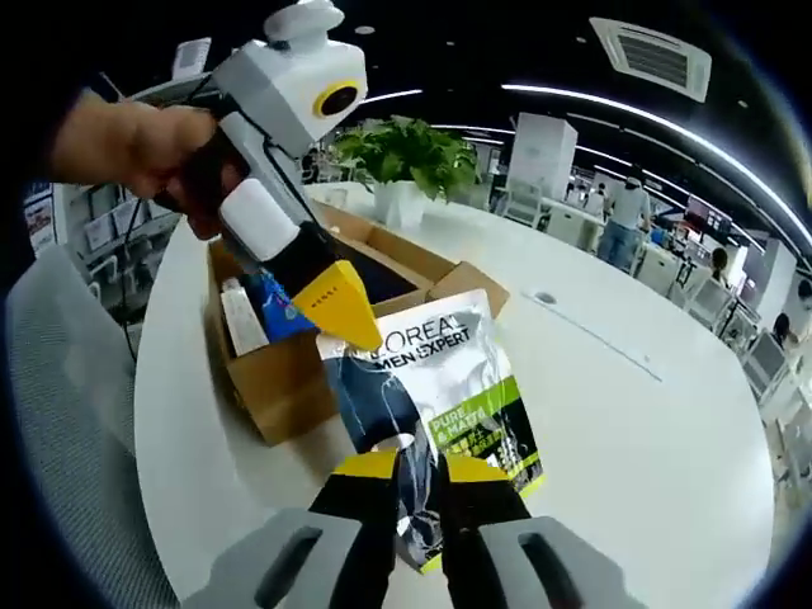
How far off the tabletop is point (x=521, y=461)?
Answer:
2.9 centimeters
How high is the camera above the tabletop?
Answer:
18.6 centimeters
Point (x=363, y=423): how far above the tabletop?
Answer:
7.5 centimeters
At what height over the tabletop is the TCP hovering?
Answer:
6.9 centimeters
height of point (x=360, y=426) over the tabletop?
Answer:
7.4 centimeters
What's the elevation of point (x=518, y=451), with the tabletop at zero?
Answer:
3.5 centimeters
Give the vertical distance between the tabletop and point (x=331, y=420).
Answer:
0.0 centimeters
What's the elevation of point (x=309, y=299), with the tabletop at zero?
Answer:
13.0 centimeters
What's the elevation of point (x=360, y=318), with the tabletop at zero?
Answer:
11.9 centimeters
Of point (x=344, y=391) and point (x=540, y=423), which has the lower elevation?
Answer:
point (x=540, y=423)
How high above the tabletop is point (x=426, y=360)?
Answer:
8.8 centimeters
